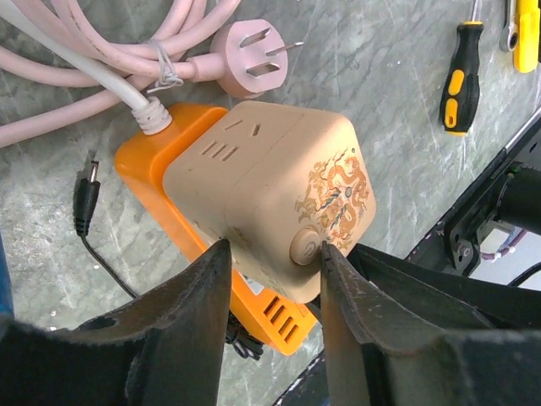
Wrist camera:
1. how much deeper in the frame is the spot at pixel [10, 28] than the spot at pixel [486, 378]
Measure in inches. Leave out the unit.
4.7
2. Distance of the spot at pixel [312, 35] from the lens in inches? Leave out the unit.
8.9
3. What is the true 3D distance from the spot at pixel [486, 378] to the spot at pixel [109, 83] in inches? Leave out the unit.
6.4
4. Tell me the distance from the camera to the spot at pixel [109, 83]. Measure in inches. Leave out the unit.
6.2
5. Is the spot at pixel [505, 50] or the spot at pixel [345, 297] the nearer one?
spot at pixel [345, 297]
